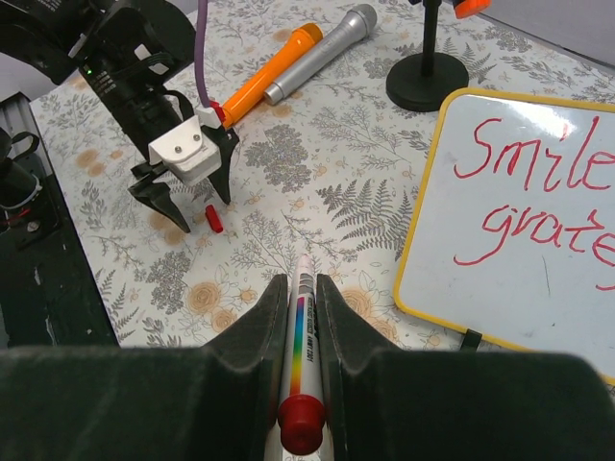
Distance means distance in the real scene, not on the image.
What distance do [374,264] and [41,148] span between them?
0.618 m

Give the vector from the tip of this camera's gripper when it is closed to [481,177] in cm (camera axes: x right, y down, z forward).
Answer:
(15.2, -6.9, 17.6)

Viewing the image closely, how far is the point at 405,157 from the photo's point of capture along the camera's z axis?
49.1 cm

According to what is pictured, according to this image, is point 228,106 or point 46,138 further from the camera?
point 46,138

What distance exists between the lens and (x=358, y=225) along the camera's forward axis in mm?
451

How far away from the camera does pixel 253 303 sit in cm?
42.6

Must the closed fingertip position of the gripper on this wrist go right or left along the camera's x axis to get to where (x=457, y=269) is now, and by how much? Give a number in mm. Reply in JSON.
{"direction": "right", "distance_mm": 137}

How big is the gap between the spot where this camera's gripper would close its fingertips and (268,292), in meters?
0.030

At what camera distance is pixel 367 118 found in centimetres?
53.8

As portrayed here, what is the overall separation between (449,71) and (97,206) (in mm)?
546

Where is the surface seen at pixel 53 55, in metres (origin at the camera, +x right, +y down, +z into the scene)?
(-0.218, -0.154, 0.320)

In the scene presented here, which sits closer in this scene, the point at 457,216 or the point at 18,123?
the point at 457,216

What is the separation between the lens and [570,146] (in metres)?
0.297

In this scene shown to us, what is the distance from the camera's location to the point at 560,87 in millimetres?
500

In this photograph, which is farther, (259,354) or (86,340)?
(86,340)

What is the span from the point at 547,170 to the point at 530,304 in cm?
11.4

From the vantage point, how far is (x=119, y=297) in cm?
46.5

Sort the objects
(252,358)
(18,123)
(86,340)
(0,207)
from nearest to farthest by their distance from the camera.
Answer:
(252,358)
(86,340)
(0,207)
(18,123)

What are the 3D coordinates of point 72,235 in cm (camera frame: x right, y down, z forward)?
(-33.8, 0.1, 53.7)

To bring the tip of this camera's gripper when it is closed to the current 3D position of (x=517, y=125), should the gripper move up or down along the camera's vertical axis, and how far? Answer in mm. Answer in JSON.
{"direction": "up", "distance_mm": 110}

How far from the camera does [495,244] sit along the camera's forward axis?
0.327 meters

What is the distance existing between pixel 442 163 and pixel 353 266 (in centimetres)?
15.0

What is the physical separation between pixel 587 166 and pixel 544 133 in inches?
1.63

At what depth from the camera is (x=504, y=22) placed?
0.612m

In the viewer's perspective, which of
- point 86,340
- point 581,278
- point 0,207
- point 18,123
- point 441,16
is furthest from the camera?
point 18,123

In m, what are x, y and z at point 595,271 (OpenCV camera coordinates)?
(0.230, 0.029, 0.298)

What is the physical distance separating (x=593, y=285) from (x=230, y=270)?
1.172 feet
